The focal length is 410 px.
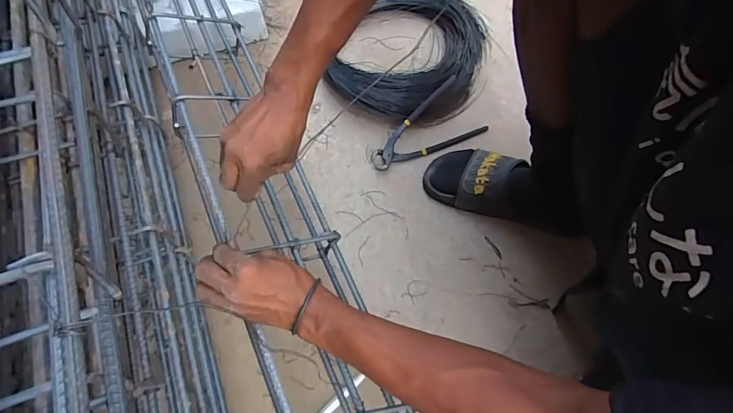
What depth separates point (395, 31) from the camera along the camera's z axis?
0.80 meters

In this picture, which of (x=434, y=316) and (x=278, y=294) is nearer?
(x=278, y=294)

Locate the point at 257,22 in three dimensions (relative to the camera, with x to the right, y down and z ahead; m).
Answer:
(-0.214, -0.361, 0.802)

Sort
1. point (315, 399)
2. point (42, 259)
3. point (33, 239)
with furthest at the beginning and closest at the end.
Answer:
point (315, 399), point (33, 239), point (42, 259)

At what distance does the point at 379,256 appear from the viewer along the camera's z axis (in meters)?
0.63

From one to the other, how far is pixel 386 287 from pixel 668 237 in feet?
1.31

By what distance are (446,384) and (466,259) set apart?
334 millimetres

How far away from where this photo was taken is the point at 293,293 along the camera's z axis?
1.286 feet

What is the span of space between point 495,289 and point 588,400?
12.93 inches

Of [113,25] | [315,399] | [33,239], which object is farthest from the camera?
[113,25]

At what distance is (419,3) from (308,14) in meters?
0.50

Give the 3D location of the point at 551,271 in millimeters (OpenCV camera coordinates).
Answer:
(276, 97, 610)

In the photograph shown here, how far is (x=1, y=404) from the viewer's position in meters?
0.24

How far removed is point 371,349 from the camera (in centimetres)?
35.0

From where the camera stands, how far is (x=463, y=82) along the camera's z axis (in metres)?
0.74

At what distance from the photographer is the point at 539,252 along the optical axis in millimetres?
624

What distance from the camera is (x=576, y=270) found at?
605 millimetres

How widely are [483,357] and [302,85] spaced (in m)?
0.29

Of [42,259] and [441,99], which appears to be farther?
[441,99]

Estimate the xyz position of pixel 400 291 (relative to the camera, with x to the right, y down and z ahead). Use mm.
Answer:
(50, 126, 608)

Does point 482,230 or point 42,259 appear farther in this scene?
point 482,230

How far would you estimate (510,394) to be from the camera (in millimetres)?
294

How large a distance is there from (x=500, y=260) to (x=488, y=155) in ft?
0.55
